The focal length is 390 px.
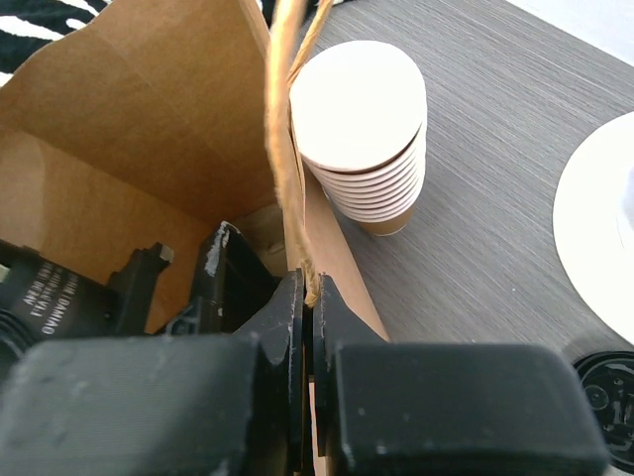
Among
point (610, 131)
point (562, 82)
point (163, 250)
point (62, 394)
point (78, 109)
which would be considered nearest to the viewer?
point (62, 394)

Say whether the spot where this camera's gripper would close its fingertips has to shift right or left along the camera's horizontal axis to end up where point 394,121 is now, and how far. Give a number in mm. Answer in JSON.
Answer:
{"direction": "right", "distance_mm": 47}

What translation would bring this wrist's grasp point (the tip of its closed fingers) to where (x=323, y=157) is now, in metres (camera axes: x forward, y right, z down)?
(0.081, 0.006, -0.066)

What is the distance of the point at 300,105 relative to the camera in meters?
0.244

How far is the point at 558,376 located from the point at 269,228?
15.29 inches

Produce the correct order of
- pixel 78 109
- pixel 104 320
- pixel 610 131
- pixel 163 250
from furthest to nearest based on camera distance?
pixel 610 131 > pixel 78 109 > pixel 163 250 > pixel 104 320

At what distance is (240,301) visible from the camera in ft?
0.634

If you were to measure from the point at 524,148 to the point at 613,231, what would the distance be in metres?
0.122

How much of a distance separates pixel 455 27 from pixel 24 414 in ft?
1.835

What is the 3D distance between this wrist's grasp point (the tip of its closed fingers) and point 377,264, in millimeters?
276

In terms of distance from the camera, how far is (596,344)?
0.346 metres

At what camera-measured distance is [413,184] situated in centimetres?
29.5

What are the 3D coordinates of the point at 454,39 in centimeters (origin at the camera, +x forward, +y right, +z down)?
(47.4, 16.7, -24.4)

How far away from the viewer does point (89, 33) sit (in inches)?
7.53

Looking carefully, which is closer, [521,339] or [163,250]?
[163,250]

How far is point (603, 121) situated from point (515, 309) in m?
0.221

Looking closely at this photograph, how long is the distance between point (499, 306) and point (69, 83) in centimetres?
38.3

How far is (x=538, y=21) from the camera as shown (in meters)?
0.452

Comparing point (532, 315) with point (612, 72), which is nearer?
point (532, 315)

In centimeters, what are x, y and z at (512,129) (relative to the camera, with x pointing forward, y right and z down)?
(42.3, 21.3, -11.9)

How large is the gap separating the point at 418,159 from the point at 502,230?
7.28 inches

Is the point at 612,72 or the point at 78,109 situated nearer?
the point at 78,109

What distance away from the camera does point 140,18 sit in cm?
19.3

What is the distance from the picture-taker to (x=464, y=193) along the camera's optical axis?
1.365 ft

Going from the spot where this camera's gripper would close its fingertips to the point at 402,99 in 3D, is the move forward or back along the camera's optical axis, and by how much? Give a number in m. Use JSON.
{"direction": "forward", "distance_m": 0.077}

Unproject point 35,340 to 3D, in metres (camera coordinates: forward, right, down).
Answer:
(0.130, -0.096, 0.035)

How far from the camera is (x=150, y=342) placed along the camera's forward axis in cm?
3.5
